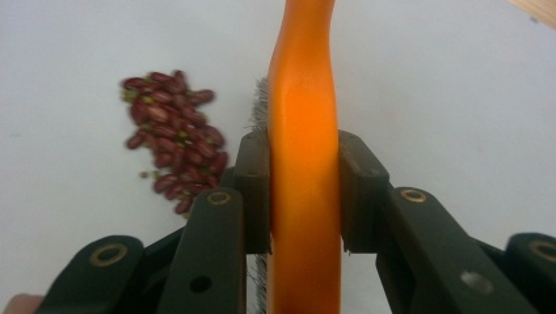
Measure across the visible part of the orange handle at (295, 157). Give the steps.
Real size ≈ 1.9 cm
Edge pixels: (272, 157), (337, 157)
Size in pixels = 337 - 272 = 65 px
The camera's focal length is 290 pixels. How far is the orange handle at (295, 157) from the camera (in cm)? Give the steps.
Distance = focal length * real size / size in pixels = 290 * 1.9 / 65 = 8.5 cm
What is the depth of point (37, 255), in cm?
16.2
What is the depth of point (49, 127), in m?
0.177
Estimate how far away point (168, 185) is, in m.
0.172
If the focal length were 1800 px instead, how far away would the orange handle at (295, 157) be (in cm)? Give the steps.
Distance = focal length * real size / size in pixels = 1800 * 1.9 / 65 = 52.6 cm
